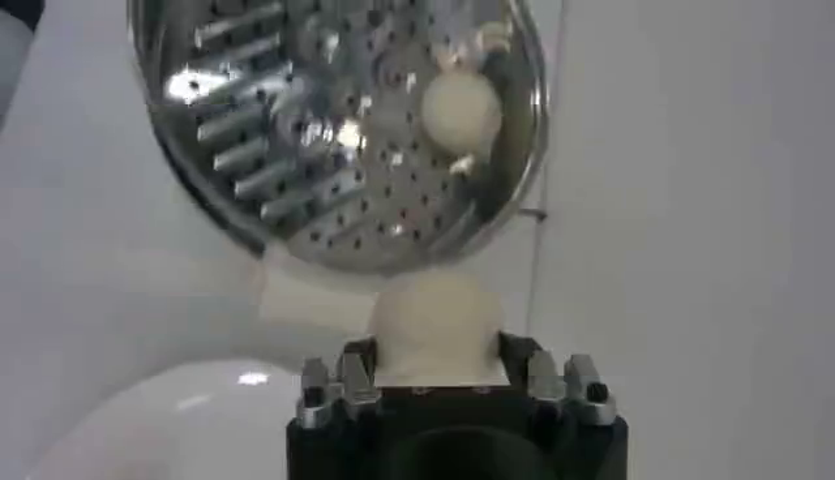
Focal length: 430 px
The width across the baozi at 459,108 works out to 6.9 cm.
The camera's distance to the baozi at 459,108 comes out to 35.5 cm.
